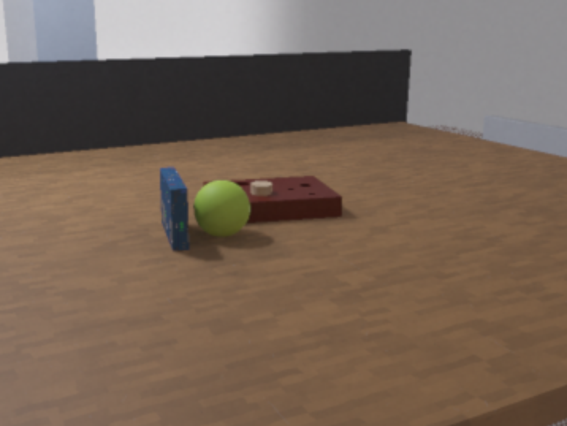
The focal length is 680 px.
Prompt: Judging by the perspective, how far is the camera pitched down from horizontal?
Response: 17°

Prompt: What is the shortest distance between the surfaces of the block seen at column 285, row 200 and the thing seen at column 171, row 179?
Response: 2 inches

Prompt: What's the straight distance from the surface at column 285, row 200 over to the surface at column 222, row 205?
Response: 5 inches

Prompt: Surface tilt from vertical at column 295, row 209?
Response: 0°

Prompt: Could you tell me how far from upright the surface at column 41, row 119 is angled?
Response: 0°

